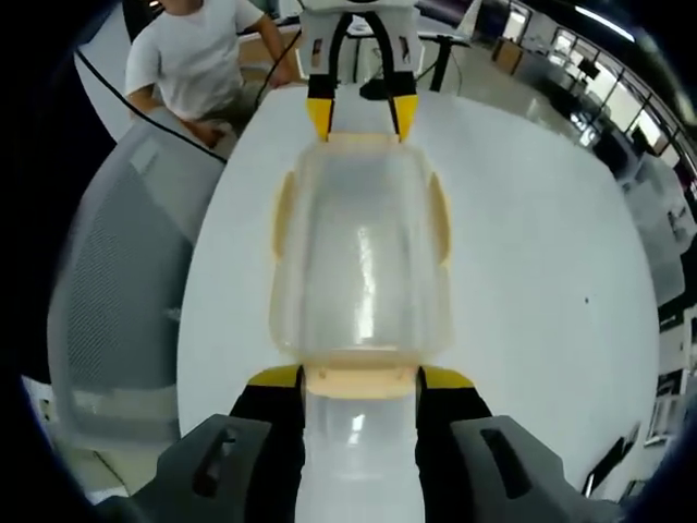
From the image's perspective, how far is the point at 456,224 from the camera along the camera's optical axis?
262mm

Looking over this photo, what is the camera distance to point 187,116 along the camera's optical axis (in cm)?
51.7

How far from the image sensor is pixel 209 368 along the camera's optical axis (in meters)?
0.195

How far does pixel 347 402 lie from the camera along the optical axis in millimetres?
190

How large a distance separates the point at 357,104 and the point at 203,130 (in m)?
0.580

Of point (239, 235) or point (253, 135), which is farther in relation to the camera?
point (253, 135)

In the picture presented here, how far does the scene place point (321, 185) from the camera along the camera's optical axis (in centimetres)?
21.3

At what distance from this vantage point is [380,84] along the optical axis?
354 mm

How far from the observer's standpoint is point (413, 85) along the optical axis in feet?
0.464

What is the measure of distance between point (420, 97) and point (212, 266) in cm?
49.6

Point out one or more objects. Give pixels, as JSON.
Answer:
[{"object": "white shirt", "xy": [196, 65]}]

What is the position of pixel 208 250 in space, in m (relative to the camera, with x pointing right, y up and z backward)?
(-0.187, 0.019, -0.245)

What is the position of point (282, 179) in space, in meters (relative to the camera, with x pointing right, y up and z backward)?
(-0.101, 0.116, -0.284)

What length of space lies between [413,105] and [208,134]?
0.757 meters

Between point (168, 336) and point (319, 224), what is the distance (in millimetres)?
256

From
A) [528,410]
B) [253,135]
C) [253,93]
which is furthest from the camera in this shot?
[253,93]

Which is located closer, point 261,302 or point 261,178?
point 261,302

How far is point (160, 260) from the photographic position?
217mm
